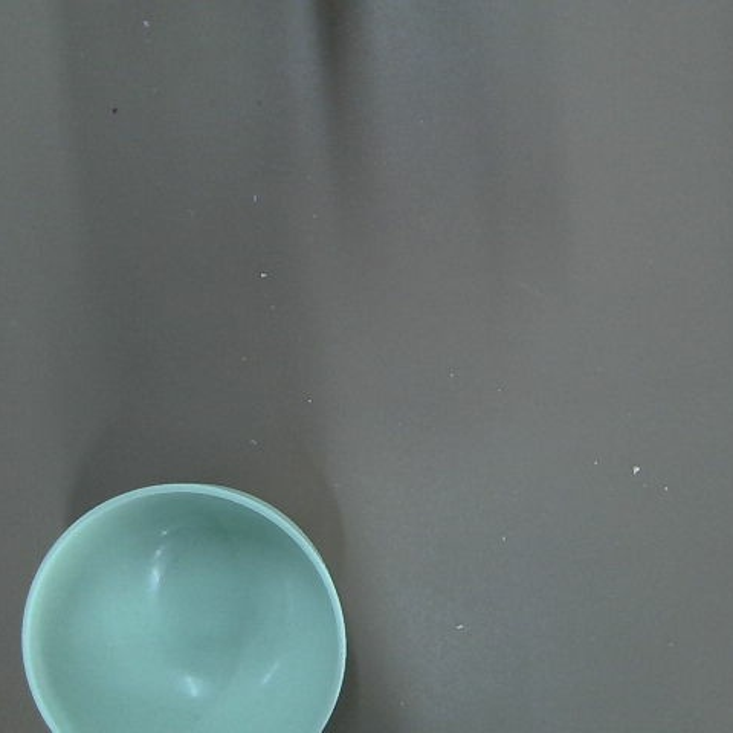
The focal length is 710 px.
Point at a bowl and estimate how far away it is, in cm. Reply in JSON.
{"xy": [182, 611], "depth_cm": 34.4}
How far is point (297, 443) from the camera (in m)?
0.34
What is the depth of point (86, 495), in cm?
34.8
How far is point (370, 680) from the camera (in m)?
0.35
